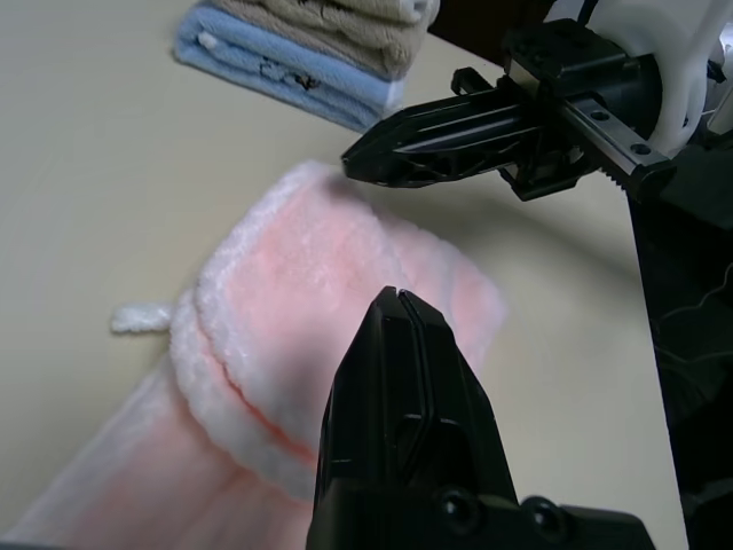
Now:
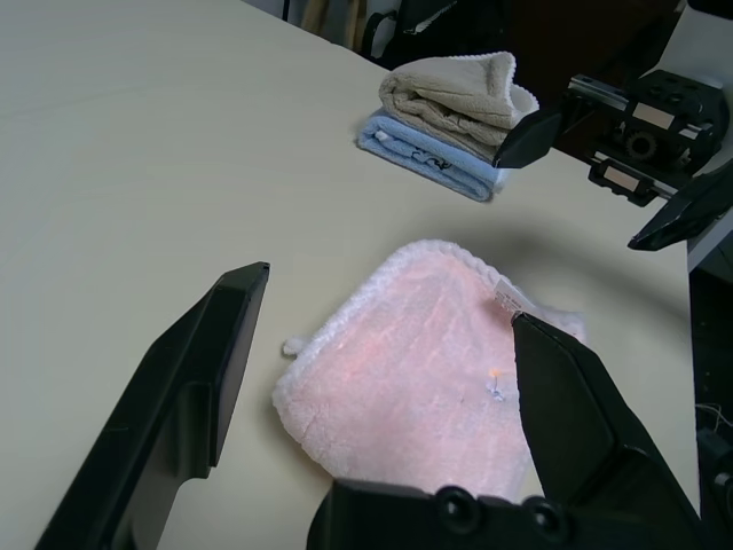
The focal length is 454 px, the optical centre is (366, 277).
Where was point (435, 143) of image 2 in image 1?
[292, 49]
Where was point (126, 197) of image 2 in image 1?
out of view
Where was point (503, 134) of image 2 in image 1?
[390, 30]
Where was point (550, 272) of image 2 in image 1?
[469, 231]
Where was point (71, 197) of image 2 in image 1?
out of view
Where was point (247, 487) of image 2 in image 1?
out of view
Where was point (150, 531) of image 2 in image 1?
on the gripper
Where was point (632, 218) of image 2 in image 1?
hidden
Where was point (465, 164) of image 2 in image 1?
[340, 80]
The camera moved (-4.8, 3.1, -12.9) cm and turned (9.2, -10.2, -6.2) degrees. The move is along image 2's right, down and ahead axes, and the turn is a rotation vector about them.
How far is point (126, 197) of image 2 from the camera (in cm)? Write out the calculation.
Same point in image 1: out of view, so can't triangulate
Estimated depth ~ 33.5 cm
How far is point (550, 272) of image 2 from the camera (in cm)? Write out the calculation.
Same point in image 1: (469, 231)
Lens distortion: small
With the camera's turn undone = (469, 231) rotated by (-9.2, 10.2, 6.2) degrees = (559, 320)
Parallax in y = 320 - 272 = 48 px
Pixels from centre = 320 - 277 = 43 px
Depth = (focal length * move down - pixels from centre * move ahead) / parallax = (454 * 3.1 - 43 * (-12.9)) / 48 = (1407.4 - (-554.7)) / 48 = 1962.1 / 48 = 40.9 cm
